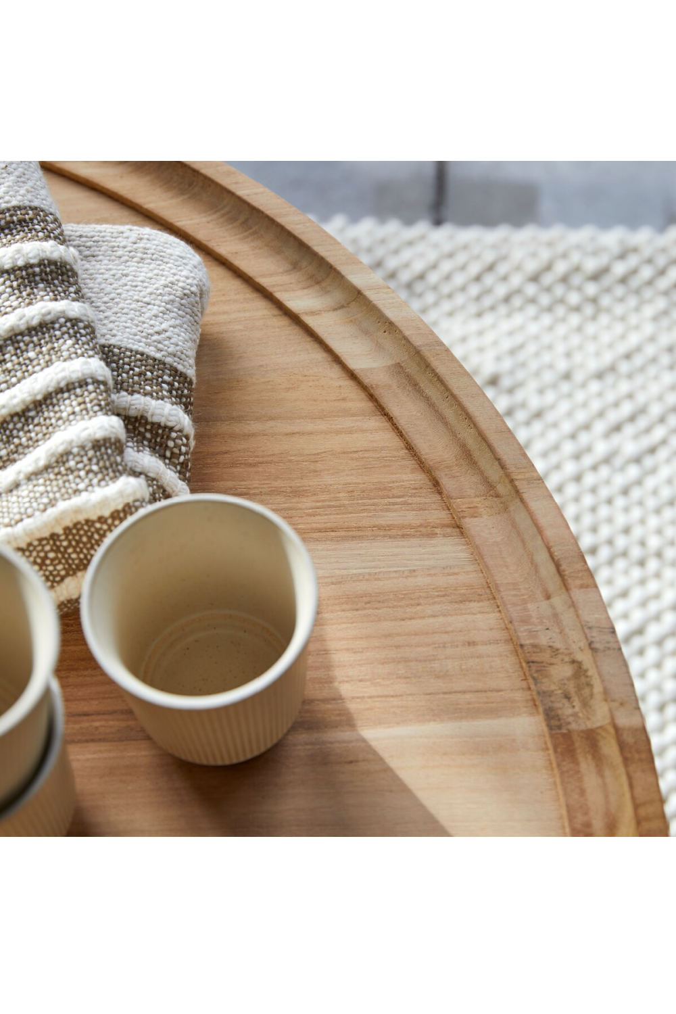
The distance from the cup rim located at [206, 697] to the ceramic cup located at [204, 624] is 0.069 m.
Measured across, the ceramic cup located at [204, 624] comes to 0.084 m.
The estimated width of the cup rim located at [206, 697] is 0.079 m.
